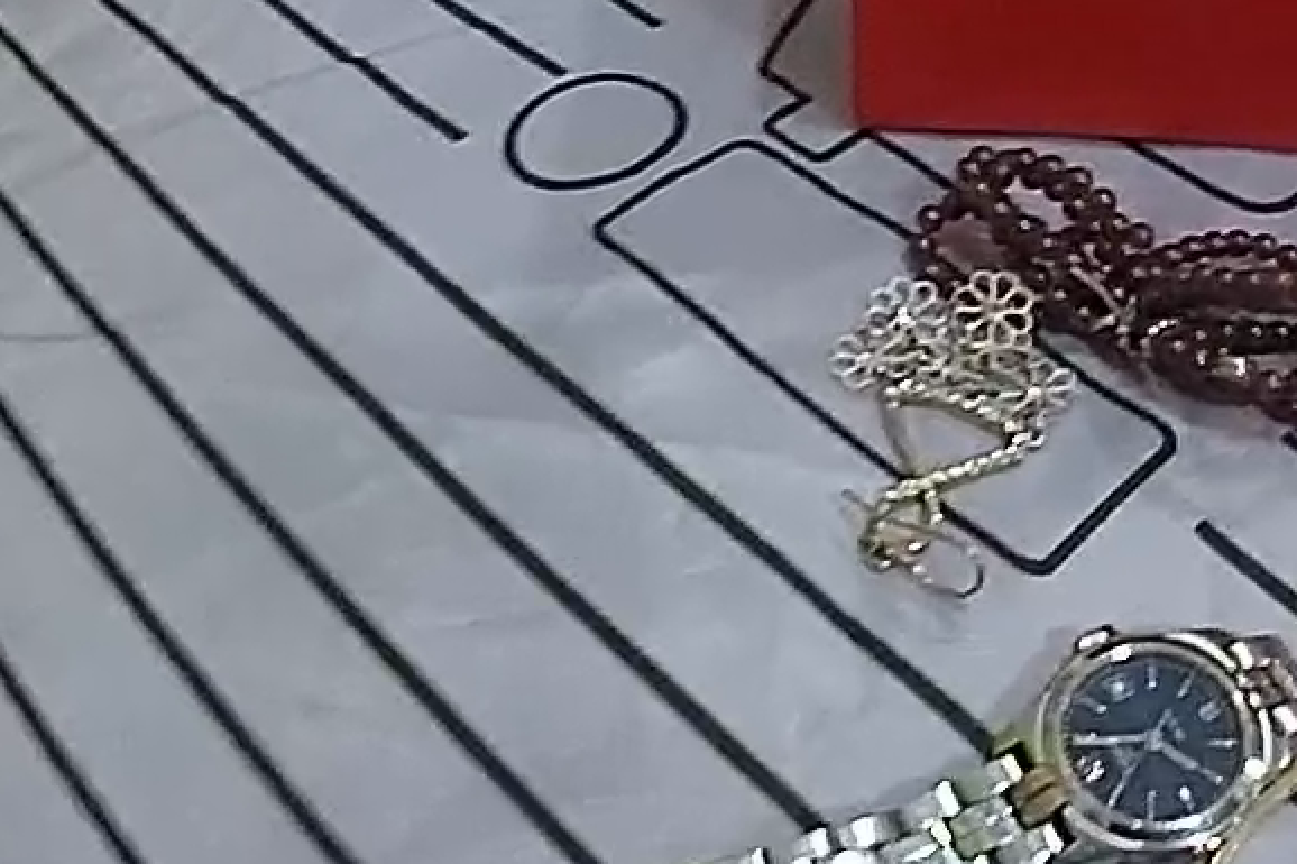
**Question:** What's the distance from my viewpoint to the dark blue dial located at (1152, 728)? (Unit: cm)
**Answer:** Its depth is about 13.7 cm.

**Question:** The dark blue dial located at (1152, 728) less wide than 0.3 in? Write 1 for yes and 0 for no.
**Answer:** 0

